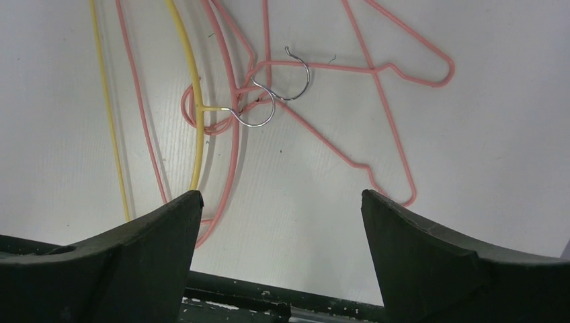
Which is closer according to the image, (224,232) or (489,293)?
(489,293)

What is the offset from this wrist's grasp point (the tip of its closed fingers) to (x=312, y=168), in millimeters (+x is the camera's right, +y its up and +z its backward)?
(37, 9, -212)

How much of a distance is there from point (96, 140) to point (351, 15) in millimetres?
334

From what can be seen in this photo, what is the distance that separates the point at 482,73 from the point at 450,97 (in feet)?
0.139

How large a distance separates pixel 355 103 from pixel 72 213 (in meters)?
0.391

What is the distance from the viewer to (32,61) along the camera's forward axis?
1.087 feet

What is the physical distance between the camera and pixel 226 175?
1.197 feet

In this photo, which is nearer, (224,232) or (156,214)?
(156,214)

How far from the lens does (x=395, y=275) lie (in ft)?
0.346

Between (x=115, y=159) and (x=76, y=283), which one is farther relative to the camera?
(x=115, y=159)

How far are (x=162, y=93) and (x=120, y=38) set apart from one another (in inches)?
2.86

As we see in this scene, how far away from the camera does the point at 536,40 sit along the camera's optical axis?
0.321 m

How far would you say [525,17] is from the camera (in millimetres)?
315

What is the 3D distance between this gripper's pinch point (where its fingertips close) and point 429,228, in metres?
0.074

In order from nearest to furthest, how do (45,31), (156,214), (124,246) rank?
(124,246) < (156,214) < (45,31)

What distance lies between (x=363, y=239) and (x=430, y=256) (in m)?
0.323

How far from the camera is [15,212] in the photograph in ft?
1.249

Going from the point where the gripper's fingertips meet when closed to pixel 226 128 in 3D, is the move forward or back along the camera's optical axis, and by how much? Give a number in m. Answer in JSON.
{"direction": "forward", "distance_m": 0.196}

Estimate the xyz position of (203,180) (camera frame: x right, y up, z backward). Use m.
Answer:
(-0.101, -0.023, -0.367)

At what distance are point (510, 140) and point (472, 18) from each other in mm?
152

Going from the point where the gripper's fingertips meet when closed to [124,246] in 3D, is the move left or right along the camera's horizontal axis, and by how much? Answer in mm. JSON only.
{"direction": "left", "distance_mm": 41}

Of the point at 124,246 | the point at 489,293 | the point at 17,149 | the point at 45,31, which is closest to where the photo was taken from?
the point at 489,293

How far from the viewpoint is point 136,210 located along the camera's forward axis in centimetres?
37.8

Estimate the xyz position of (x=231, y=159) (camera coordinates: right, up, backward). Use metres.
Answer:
(-0.062, 0.003, -0.349)

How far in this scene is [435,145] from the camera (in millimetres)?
352

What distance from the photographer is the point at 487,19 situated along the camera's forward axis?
0.316m

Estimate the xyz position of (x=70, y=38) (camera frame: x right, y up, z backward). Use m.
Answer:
(-0.240, 0.139, -0.325)
